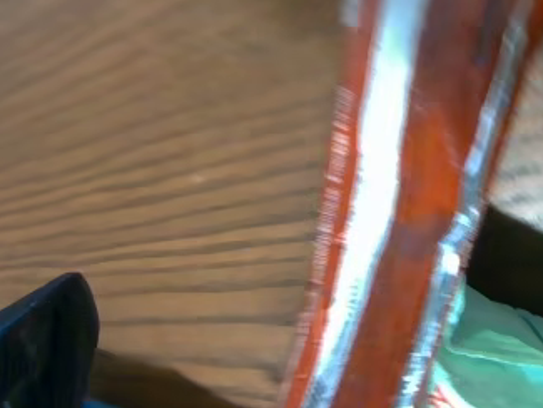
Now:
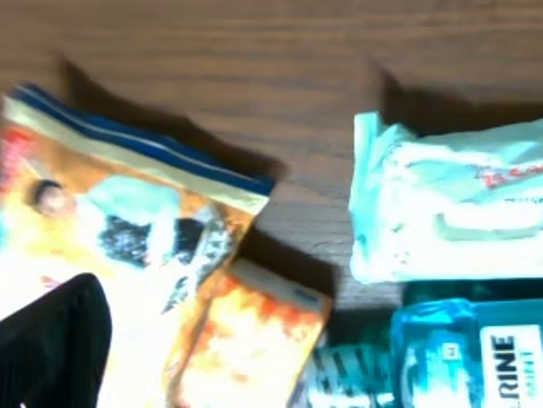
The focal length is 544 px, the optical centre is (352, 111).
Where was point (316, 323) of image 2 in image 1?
out of view
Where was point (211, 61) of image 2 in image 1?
[174, 298]
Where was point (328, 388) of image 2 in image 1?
out of view
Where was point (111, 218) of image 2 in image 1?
out of view
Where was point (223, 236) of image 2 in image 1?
out of view
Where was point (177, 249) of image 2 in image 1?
out of view
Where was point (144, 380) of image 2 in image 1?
out of view
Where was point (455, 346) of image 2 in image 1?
out of view
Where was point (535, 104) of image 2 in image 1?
out of view
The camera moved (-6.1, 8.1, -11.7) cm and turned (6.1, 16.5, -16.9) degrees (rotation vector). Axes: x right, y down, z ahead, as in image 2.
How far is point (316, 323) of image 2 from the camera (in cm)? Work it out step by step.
In image 1: out of view, so can't triangulate
Depth ≈ 24.6 cm
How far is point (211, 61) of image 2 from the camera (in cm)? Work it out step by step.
In image 1: (174, 298)
Lens distortion: small
Without the rotation = (174, 298) rotated by (-6.1, -16.5, 16.9) degrees = (-106, 304)
Parallax in x = -106 − 211 = -317 px
Pixels from centre = -106 − 352 = -458 px
Depth = (focal length × move right − pixels from centre × move ahead) / parallax = (544 × (-6.1) − (-458) × (-11.7)) / (-317) = (-3318.4 − 5358.6) / (-317) = -8677 / (-317) = 27.4 cm
